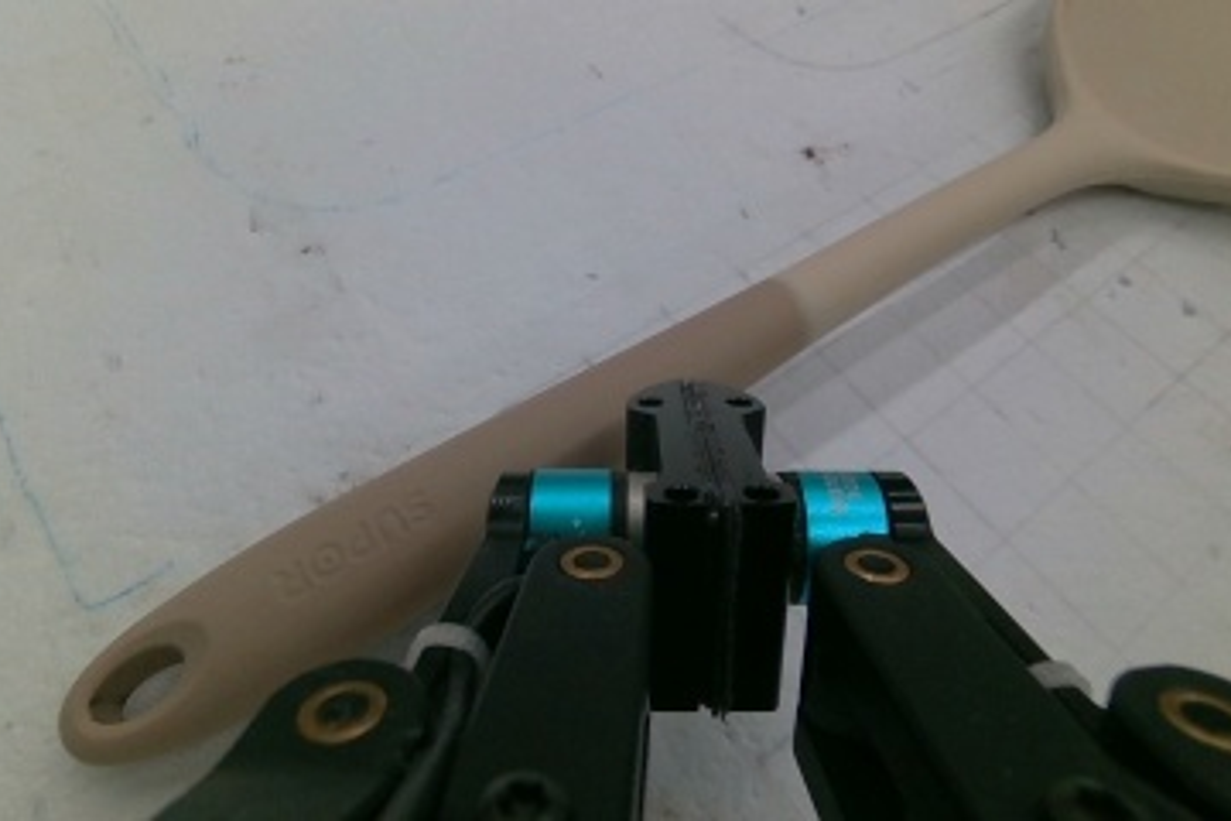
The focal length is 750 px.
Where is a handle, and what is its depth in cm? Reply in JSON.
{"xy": [347, 572], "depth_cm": 9.1}
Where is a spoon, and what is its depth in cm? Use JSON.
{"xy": [1191, 80], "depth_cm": 18.1}
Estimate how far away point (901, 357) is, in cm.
14.7
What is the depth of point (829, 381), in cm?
14.3
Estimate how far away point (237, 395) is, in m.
0.132
